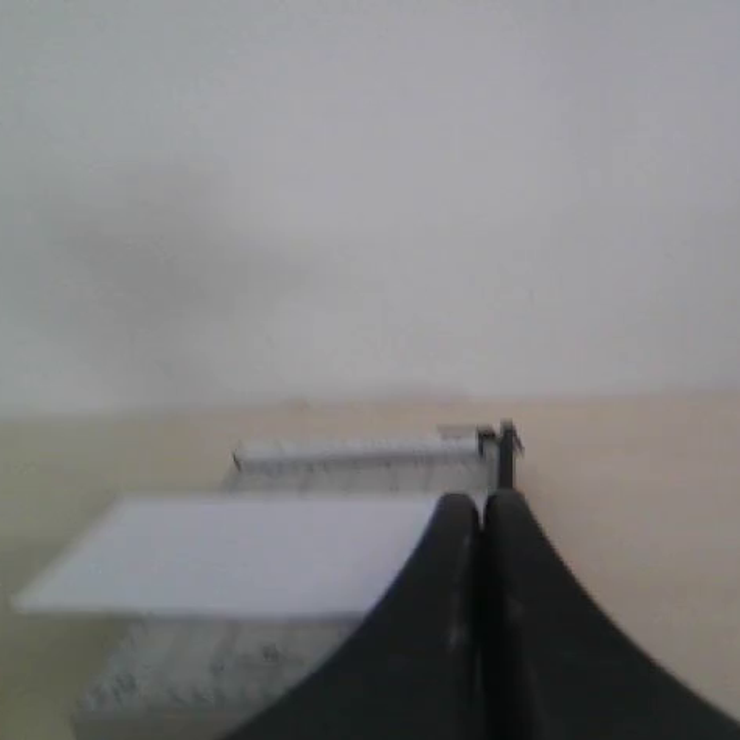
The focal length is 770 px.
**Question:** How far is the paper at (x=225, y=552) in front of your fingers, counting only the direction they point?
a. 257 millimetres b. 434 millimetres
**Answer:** a

